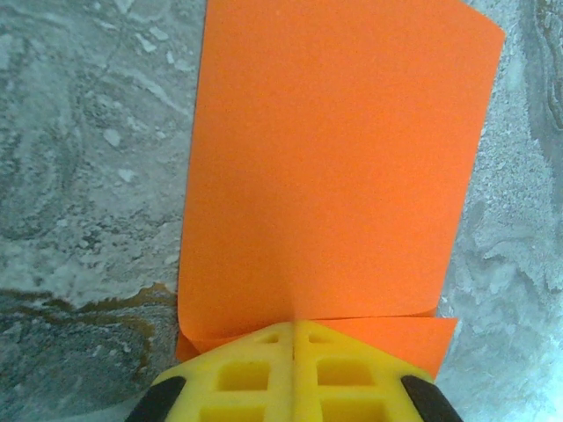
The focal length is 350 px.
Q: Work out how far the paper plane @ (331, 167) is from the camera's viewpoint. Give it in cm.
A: It's 8.7 cm away.
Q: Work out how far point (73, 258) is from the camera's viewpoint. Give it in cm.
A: It's 6.0 cm away.
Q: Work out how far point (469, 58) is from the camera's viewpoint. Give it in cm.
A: It's 10.9 cm away.
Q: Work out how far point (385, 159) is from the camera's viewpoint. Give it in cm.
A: It's 9.7 cm away.
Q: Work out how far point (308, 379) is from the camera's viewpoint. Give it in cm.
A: It's 6.2 cm away.
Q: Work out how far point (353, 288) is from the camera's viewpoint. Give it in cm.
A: It's 10.2 cm away.
